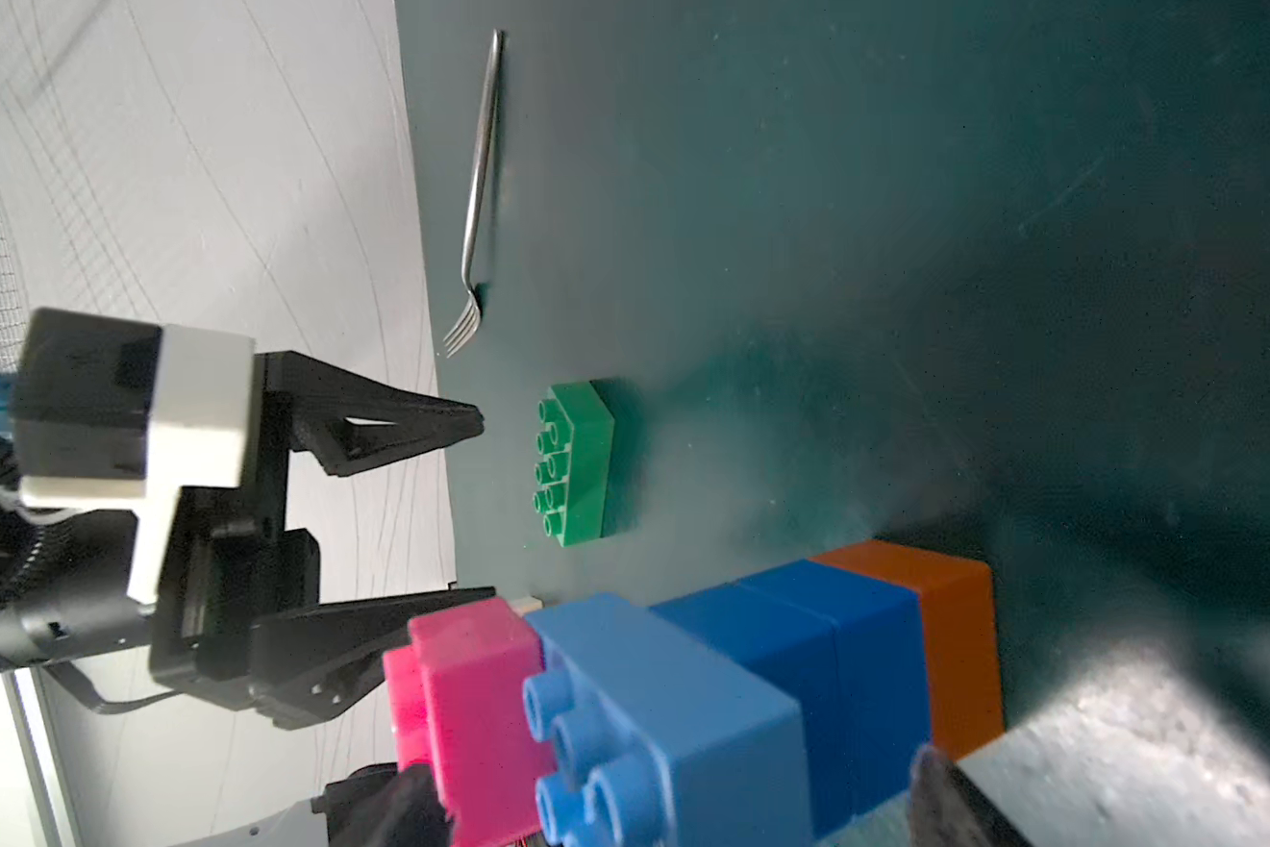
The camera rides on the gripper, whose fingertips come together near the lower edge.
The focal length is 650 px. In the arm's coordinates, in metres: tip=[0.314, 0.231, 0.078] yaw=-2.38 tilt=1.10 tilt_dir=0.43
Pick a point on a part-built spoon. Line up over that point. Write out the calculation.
Part-built spoon: at (853, 667)
Spot straight below the gripper: (799, 751)
Gap right in the image ≈ 0.003 m
Gap up in the image ≈ 0.013 m
Image right, in the arm's axes = (cos(yaw), sin(yaw)) = (cos(-2.38), sin(-2.38)) = (-0.724, -0.690)
Image up, in the arm's axes = (-sin(yaw), cos(yaw)) = (0.690, -0.724)
Move = gap right · image right + gap up · image up = 0.003 · (-0.724, -0.690) + 0.013 · (0.690, -0.724) = (0.007, -0.011) m
Goal = tip + move = (0.314, 0.231) + (0.007, -0.011) = (0.321, 0.220) m
Length of the move = √(0.007² + (-0.011)²) = 0.013 m
Lined up already (within 0.02 m)? 0.013 < 0.02, so yes
